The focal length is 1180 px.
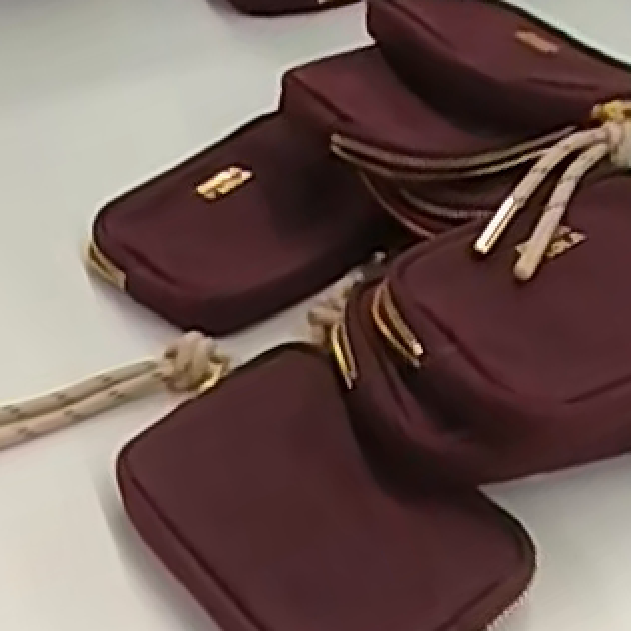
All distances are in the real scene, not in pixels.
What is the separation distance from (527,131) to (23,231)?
10.02 inches

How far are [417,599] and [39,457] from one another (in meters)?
0.14

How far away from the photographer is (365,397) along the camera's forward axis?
1.179 ft

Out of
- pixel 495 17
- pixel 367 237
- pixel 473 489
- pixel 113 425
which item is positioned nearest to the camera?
pixel 473 489

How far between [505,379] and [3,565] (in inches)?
6.23

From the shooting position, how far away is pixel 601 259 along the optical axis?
14.95 inches

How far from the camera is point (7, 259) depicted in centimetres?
56.6

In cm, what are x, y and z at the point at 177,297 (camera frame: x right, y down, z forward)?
(-4.9, -0.6, 42.0)

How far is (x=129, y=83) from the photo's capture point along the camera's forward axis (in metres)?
0.56

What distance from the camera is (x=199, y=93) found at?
56.7 centimetres

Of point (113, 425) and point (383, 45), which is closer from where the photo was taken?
point (113, 425)

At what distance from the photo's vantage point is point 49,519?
1.192ft

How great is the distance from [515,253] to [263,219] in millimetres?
119

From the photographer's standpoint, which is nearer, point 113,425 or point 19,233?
point 113,425

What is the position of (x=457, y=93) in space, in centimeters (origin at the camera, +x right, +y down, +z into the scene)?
(5.2, -8.2, 43.1)

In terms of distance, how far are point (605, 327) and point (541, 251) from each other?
3.6cm

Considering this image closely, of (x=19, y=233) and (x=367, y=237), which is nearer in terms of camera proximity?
(x=367, y=237)

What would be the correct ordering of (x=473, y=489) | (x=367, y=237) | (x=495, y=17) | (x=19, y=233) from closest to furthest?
(x=473, y=489) < (x=367, y=237) < (x=495, y=17) < (x=19, y=233)

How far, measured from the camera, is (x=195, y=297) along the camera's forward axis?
0.42 m

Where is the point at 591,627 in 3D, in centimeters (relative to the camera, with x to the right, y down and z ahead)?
(7.6, 8.6, 32.9)

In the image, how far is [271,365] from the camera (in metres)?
0.38

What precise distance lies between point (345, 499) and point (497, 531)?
0.04 meters

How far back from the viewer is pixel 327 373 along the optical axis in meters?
0.37
